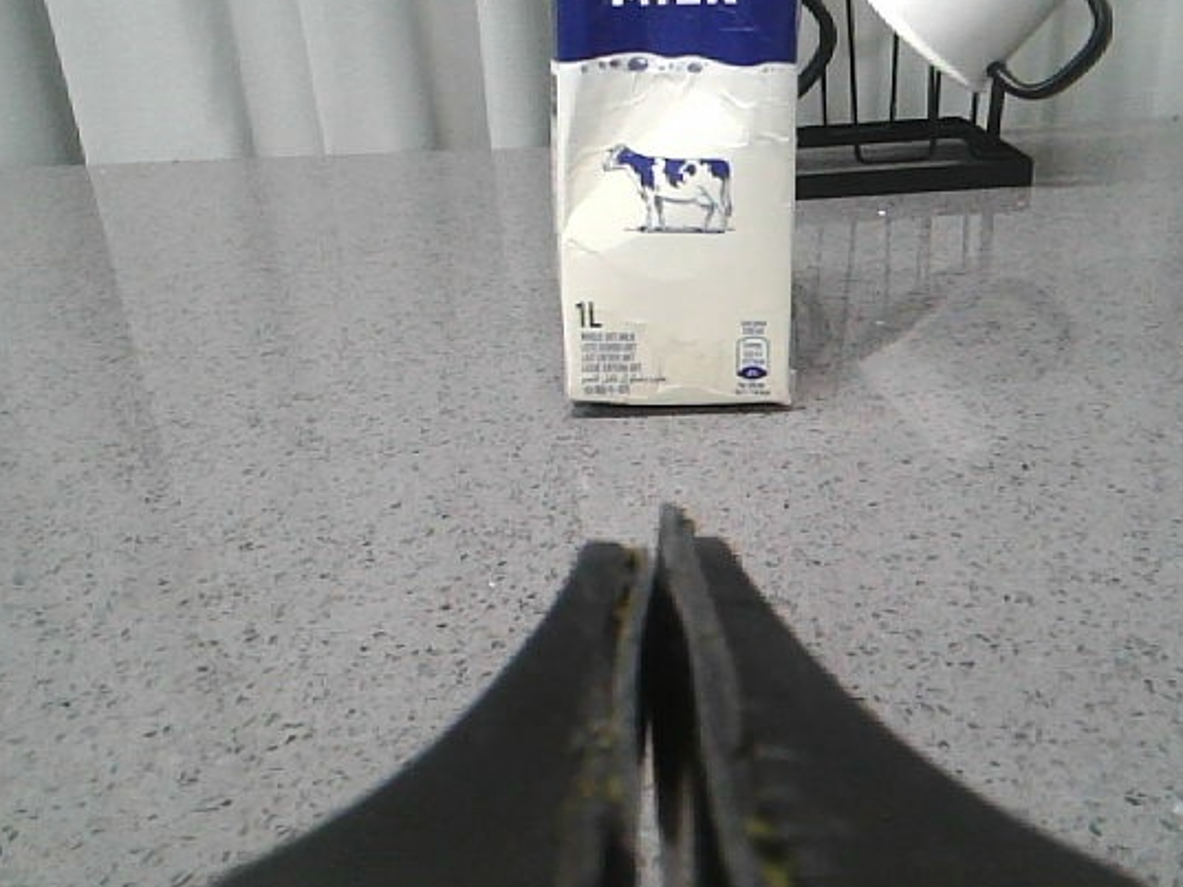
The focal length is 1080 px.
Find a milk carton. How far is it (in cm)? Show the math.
Pixel: (675, 146)
Opposite edges: (554, 144), (794, 144)
Apparent size = 794 − 554 = 240 px
Real size ≈ 7.2 cm
Distance from the camera = focal length × real size ÷ apparent size = 1080 × 7.2 ÷ 240 = 32.4 cm
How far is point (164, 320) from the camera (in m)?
0.475
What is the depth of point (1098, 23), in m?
0.541
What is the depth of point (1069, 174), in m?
0.627
